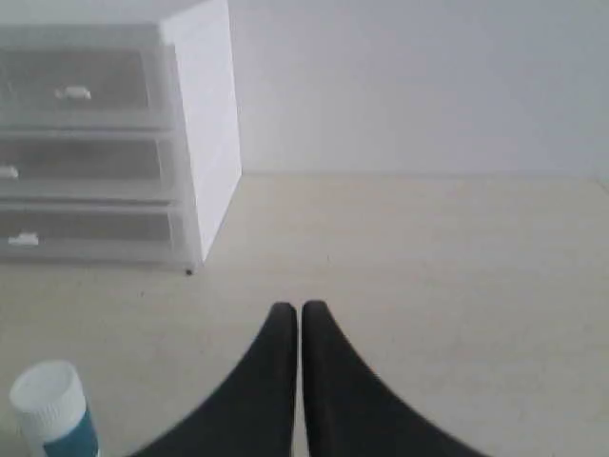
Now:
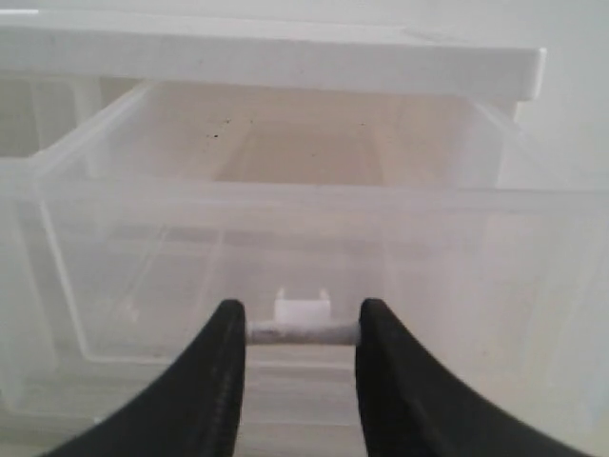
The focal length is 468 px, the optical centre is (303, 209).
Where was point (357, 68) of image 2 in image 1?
[79, 42]
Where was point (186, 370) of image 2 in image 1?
on the gripper
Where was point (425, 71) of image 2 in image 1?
[109, 42]
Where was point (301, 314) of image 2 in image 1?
moved
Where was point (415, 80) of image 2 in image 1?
[105, 47]
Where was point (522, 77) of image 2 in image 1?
[151, 43]
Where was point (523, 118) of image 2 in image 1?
[301, 59]
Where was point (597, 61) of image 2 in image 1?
[339, 17]
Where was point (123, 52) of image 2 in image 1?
out of view
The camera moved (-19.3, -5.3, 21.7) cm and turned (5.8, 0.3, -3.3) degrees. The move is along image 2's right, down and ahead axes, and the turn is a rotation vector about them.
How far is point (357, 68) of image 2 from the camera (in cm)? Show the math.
Same point in image 1: (79, 42)
Lens distortion: small
Without the rotation = (79, 42) rotated by (-5.8, -0.3, 3.3) degrees = (91, 81)
Parallax in x = 91 − 357 = -266 px
Pixels from centre = 91 − 303 = -212 px
Depth = (focal length × move right − pixels from centre × move ahead) ÷ parallax = (468 × (-19.3) − (-212) × 21.7) ÷ (-266) = (-9032.4 − (-4600.4)) ÷ (-266) = -4432 ÷ (-266) = 16.7 cm
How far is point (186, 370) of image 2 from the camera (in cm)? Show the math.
Same point in image 1: it moves with the camera, so can't triangulate
Estimated depth ≈ 8.0 cm
